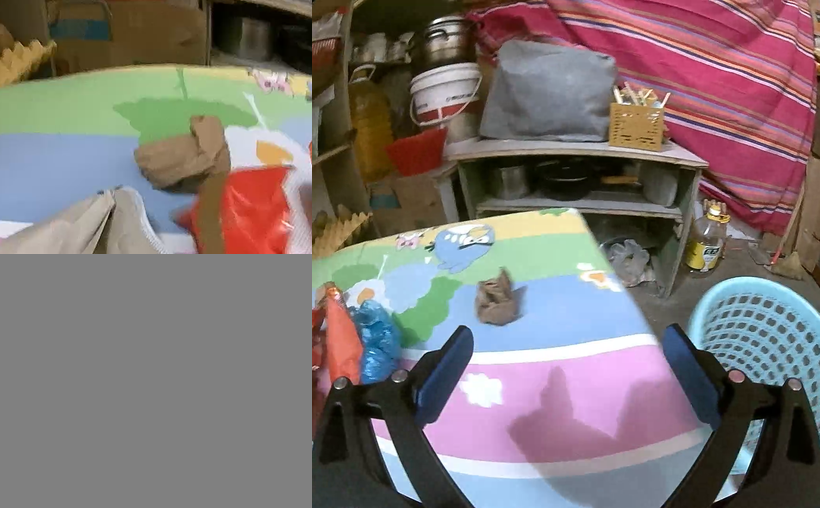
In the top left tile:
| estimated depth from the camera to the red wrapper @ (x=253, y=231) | 12.1 centimeters. |
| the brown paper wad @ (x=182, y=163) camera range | 18.3 centimeters. |
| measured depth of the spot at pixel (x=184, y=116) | 27.2 centimeters. |
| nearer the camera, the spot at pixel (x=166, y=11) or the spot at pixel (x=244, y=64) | The spot at pixel (x=166, y=11). |
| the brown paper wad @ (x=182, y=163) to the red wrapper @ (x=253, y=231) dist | 7.2 centimeters. |
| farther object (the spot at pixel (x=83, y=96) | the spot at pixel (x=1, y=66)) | The spot at pixel (x=1, y=66). |
